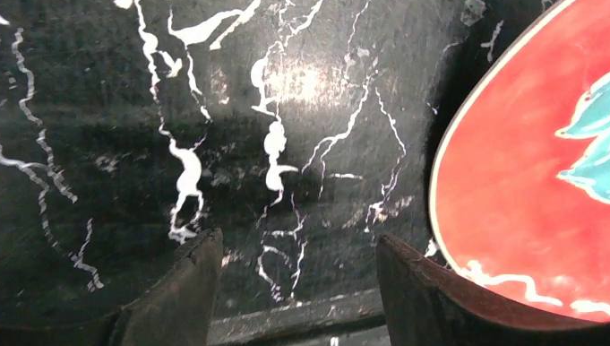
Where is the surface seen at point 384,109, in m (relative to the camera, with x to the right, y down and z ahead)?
(0.033, -0.026, 0.161)

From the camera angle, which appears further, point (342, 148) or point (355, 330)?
point (355, 330)

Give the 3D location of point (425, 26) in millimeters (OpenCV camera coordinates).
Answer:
(46, -56, 151)

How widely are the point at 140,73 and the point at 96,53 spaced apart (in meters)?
0.013

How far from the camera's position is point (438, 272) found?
0.329ft

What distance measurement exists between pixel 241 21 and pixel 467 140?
10.6cm

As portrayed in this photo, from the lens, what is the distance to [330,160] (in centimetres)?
16.2

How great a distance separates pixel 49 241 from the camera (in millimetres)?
133

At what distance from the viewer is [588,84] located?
0.157 meters

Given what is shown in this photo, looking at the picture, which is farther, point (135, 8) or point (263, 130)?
point (263, 130)

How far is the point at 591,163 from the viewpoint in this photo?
7.05 inches

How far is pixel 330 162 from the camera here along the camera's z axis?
163 millimetres

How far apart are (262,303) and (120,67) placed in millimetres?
122

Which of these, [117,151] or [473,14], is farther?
[473,14]

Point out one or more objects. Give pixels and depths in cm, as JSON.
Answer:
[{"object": "plate", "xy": [575, 172], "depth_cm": 18.3}]

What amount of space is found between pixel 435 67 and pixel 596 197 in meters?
0.108

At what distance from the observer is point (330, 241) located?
18.3 cm

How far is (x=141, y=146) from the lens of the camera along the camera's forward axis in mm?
131
